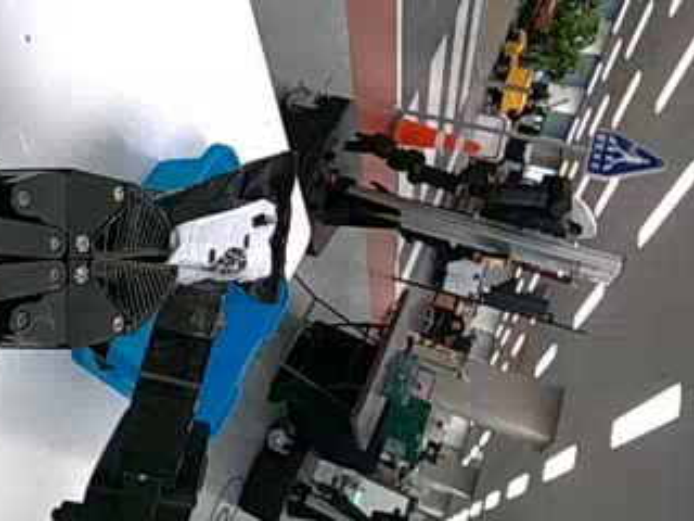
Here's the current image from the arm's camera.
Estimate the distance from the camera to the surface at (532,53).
1019cm.

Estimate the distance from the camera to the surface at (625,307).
548cm.

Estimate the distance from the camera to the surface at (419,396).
303cm.

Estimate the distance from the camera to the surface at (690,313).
392cm.

